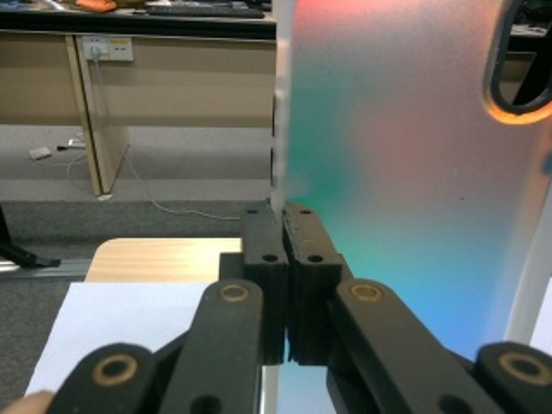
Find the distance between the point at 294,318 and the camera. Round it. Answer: about 8 centimeters
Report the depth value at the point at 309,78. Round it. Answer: about 12 centimeters
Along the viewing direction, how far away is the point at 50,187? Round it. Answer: about 158 centimeters
